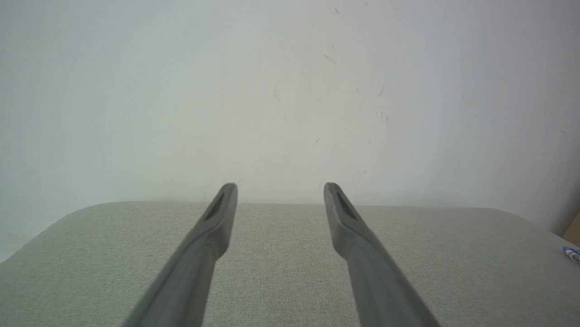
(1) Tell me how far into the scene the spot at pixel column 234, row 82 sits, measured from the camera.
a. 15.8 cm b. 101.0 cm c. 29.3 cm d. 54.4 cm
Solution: d.
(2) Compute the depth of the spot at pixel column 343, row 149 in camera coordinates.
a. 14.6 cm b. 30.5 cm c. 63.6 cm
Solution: c.
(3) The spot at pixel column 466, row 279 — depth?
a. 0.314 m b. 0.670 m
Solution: a.
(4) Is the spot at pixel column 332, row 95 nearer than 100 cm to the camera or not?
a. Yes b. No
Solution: a.
